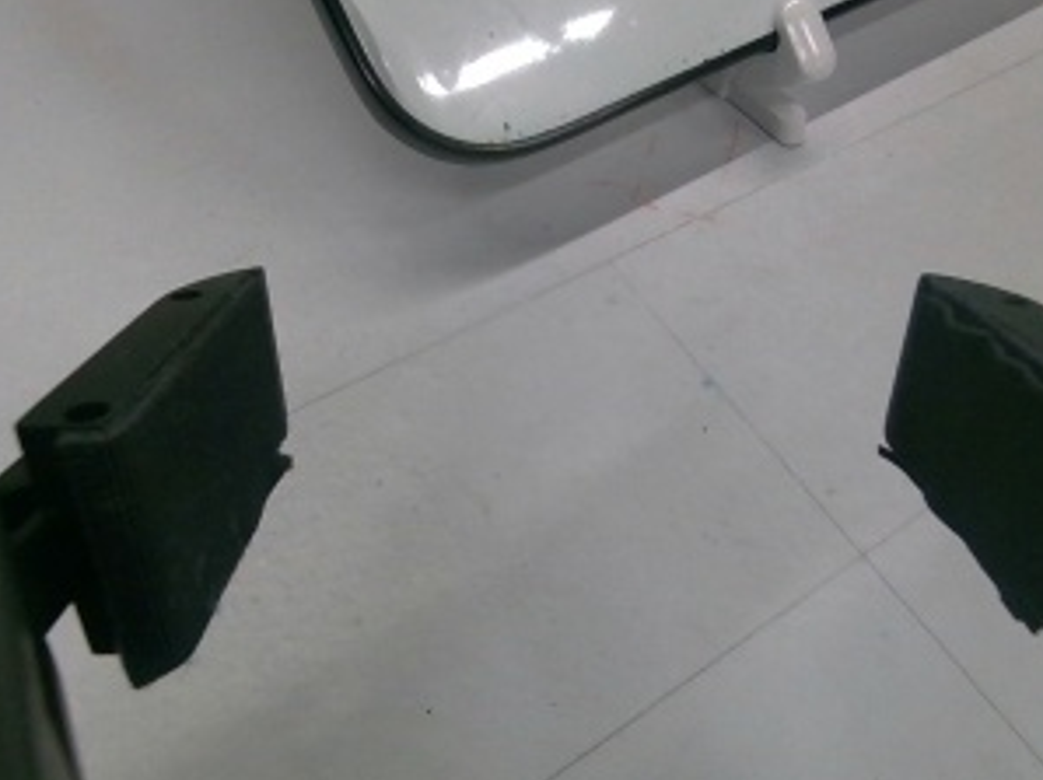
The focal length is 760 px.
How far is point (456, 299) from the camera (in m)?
0.191
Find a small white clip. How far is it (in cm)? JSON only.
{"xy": [761, 82], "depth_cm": 21.6}
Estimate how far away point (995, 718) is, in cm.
14.1
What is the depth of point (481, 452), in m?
0.169
